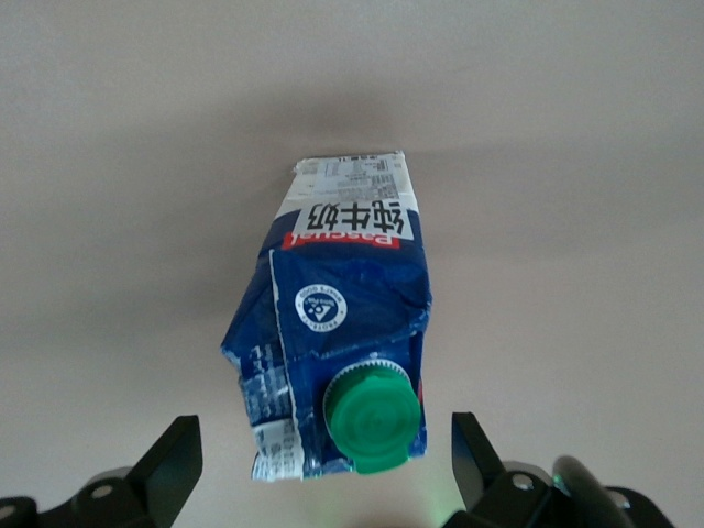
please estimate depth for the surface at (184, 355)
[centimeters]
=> 38.3 cm
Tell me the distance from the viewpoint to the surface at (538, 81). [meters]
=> 0.273 m
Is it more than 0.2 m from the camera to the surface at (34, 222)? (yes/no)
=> yes
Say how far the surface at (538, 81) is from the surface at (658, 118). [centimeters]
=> 8.8 cm
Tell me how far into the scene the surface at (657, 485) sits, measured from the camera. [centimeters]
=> 46.2 cm
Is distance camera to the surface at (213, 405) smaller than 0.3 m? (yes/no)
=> no
